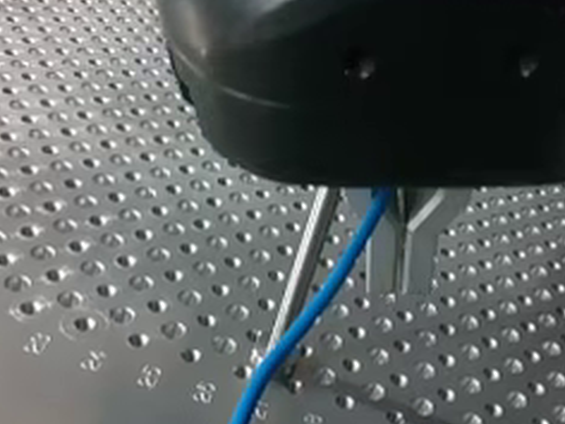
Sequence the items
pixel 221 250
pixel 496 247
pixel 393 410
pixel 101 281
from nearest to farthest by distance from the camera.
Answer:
pixel 393 410 < pixel 101 281 < pixel 221 250 < pixel 496 247

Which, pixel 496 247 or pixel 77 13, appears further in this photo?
pixel 77 13

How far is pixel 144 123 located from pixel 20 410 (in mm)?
198

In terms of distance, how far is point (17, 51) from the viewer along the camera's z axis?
16.98 inches

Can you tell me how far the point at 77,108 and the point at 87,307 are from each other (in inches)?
5.91

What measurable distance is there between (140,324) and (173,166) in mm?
114

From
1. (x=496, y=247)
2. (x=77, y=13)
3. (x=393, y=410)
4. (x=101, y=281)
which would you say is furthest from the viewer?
(x=77, y=13)

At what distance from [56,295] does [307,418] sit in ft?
0.343

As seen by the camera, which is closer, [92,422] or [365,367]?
[92,422]

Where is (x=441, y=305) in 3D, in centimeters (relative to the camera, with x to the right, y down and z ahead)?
(7.3, 4.3, 33.0)

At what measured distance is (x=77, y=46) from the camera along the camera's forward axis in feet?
1.487

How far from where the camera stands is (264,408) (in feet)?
0.847

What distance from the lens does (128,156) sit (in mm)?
369

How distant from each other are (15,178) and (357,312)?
162mm

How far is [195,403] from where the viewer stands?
0.253 m

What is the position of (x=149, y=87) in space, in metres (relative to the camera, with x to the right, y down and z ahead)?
(-0.077, -0.072, 0.434)

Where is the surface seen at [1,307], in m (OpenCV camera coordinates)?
(-0.100, 0.035, 0.270)

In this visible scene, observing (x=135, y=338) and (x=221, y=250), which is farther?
(x=221, y=250)

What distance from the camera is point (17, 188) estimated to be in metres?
0.329

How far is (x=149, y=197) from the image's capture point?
1.145 feet

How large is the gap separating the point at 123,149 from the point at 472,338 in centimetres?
19.4

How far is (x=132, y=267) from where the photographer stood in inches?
11.95

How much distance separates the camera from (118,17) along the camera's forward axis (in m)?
0.504
